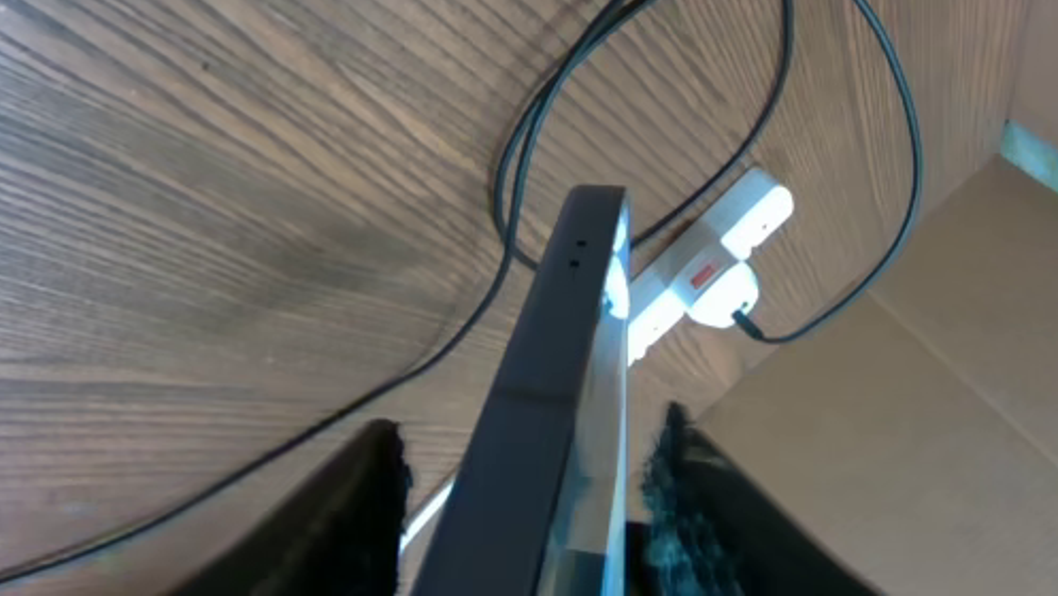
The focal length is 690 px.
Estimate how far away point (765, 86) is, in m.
0.422
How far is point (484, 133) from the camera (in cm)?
31.7
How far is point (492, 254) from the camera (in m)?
0.383
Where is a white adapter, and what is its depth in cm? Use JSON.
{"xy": [699, 284], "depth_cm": 45.2}
